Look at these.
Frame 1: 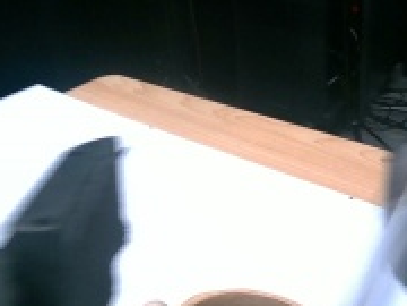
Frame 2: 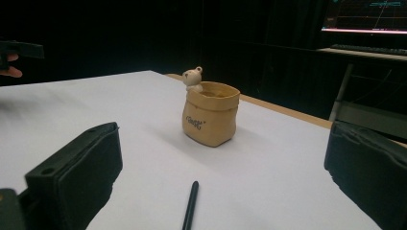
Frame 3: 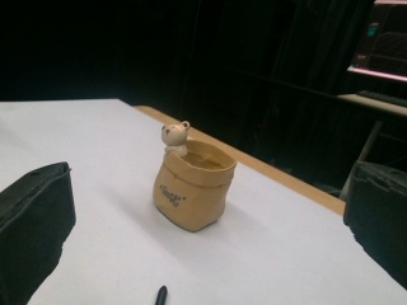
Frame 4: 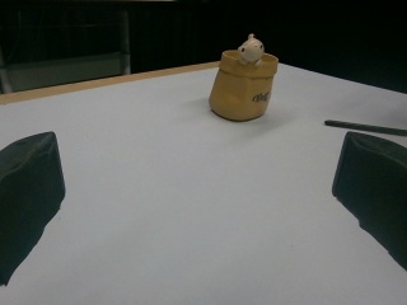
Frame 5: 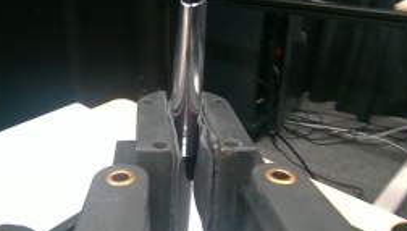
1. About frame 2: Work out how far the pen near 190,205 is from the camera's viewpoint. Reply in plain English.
Approximately 0.7 ft.
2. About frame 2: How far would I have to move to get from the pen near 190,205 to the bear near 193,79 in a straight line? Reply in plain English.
Close to 0.5 ft.
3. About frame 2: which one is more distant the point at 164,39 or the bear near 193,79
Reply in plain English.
That's the point at 164,39.
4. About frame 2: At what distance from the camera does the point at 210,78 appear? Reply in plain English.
Estimated at 5.4 ft.
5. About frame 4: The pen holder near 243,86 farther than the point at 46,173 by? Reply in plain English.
Estimated 0.9 ft.
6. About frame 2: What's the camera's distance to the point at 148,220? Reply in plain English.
Its depth is about 0.6 ft.
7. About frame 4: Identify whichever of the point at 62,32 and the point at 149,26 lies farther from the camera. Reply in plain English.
I think the point at 149,26.
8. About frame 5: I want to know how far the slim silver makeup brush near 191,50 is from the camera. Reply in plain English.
About 0.3 ft.
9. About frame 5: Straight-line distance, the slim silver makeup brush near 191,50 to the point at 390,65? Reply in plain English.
About 6.6 ft apart.
